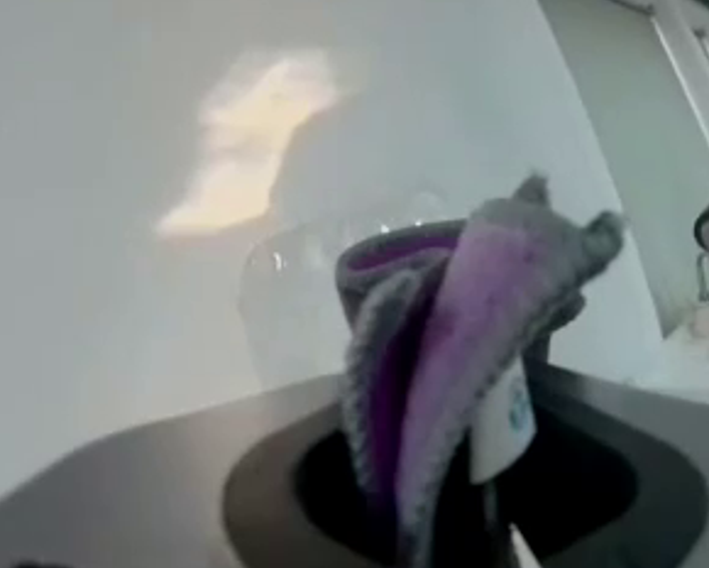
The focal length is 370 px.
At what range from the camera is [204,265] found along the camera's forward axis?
0.620 m

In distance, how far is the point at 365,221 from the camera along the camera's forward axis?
69.1 cm

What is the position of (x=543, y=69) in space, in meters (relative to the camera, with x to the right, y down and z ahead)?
(0.545, -0.626, 0.863)

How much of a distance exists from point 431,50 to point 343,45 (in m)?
0.228

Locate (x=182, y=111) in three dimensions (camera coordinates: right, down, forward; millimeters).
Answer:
(-327, -290, 624)

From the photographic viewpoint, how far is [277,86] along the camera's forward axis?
2.198 ft

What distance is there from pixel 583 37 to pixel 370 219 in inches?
55.22

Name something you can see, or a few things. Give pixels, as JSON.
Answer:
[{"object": "cloth", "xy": [463, 331]}]

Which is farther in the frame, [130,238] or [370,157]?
[370,157]

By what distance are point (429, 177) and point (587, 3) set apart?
1559 mm

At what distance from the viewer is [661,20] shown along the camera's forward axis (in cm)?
133.7

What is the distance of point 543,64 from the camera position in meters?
0.865

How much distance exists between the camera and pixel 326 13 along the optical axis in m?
0.705

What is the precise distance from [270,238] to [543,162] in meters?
0.683

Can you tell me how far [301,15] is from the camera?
0.692 m

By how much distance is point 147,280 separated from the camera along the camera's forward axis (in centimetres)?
59.7

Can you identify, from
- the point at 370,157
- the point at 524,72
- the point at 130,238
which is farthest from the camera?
the point at 524,72

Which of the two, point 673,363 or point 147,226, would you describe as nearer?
point 147,226
